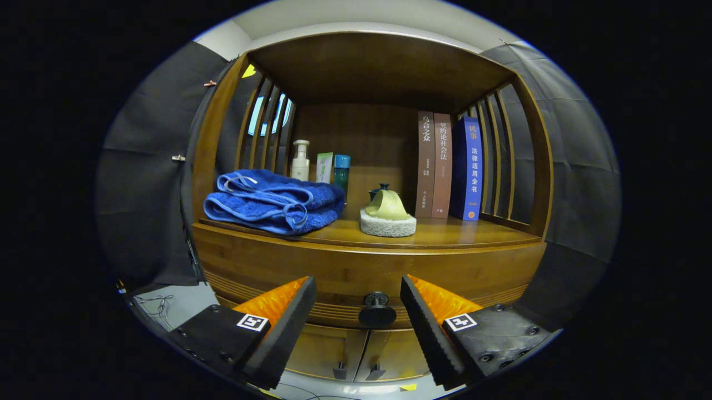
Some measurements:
* **the point at (434, 165) distance from lens:** 35.0 centimeters
* **closest between the wooden countertop at pixel (473, 236) and the pump bottle at pixel (300, 161):** the wooden countertop
* **the dark lidded pot at pixel (380, 191) depth:** 25.8 centimeters
* **Euclidean the dark lidded pot at pixel (380, 191)–the folded blue towel at pixel (272, 201):** 14.6 centimeters
* **nearest pick (the point at (391, 154), the folded blue towel at pixel (272, 201)):** the folded blue towel at pixel (272, 201)
* **additional distance the point at (331, 126) beyond the point at (266, 159):** 12.0 centimeters
* **the point at (407, 224) z distance from camera:** 21.3 centimeters
